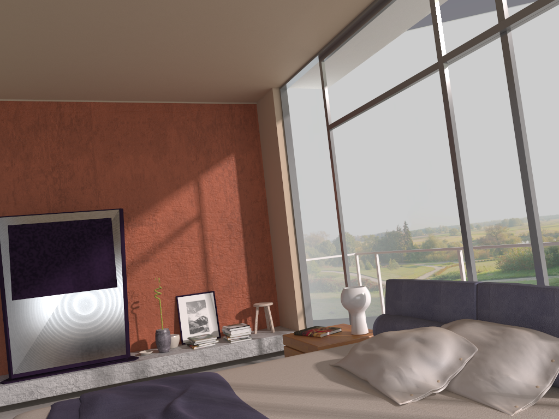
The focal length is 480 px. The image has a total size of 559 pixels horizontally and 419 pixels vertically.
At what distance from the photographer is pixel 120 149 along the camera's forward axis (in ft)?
18.4

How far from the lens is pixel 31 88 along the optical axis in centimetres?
498

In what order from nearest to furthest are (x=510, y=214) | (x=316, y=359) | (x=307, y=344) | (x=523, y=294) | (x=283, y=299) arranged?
(x=523, y=294) → (x=316, y=359) → (x=307, y=344) → (x=283, y=299) → (x=510, y=214)

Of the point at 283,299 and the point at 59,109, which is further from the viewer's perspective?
the point at 283,299

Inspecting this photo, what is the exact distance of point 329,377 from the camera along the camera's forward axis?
8.15ft

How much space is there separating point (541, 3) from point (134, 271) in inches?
181

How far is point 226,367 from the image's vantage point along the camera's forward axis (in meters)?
5.36

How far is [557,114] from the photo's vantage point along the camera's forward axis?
20.0m

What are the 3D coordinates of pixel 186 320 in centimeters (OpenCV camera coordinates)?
(-108, 129, 561)

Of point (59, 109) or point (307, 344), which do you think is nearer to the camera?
point (307, 344)

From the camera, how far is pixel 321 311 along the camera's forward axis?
22.6 meters

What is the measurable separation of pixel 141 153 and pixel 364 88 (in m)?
18.3

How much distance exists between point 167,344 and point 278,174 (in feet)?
7.53

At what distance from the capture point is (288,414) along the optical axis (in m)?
2.00

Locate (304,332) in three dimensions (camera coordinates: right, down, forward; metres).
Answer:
(0.19, 0.94, 3.71)

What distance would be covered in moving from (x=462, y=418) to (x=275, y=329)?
4.21 meters

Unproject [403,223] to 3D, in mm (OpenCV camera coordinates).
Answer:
(5543, 624, 21701)

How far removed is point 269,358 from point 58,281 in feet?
7.95

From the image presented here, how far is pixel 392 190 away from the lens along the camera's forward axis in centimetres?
2189

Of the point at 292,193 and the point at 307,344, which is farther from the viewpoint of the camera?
the point at 292,193

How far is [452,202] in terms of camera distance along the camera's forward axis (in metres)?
21.1

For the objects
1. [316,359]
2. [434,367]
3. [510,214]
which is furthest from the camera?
[510,214]

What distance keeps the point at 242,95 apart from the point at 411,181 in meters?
17.0
